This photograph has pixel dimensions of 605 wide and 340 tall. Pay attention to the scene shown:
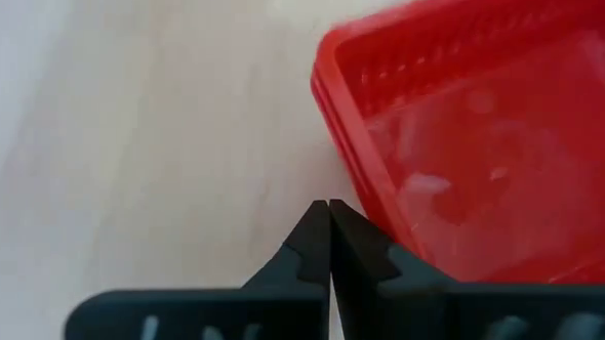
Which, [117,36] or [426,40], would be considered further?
[117,36]

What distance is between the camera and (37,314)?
0.128 m

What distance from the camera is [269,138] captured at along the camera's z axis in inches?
5.67

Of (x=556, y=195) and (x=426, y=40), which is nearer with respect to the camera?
(x=426, y=40)

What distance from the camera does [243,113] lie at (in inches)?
5.74

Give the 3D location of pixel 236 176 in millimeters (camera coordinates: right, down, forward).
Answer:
(-28, 3, 140)

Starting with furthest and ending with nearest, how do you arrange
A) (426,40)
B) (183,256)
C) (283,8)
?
(283,8) > (183,256) > (426,40)

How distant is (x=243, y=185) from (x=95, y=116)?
0.072 m

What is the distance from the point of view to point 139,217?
0.136 metres

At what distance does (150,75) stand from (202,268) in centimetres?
8.8

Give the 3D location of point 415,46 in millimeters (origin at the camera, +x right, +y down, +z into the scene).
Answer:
(36, -39, 105)

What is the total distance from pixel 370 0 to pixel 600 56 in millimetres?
101

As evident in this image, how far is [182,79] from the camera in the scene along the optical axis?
14.8 centimetres

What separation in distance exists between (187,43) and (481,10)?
11.9 centimetres

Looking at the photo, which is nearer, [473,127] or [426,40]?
[426,40]

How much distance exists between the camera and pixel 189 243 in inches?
5.30

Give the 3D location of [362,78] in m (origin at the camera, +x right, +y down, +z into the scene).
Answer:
(0.019, -0.030, 0.108)

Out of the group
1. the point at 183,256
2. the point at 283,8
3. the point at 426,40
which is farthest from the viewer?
the point at 283,8

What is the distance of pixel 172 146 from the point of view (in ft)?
0.465

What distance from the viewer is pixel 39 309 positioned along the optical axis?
128 millimetres

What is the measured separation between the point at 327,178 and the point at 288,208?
0.021 metres

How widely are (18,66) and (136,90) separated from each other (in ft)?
0.180

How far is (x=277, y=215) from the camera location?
13.9cm
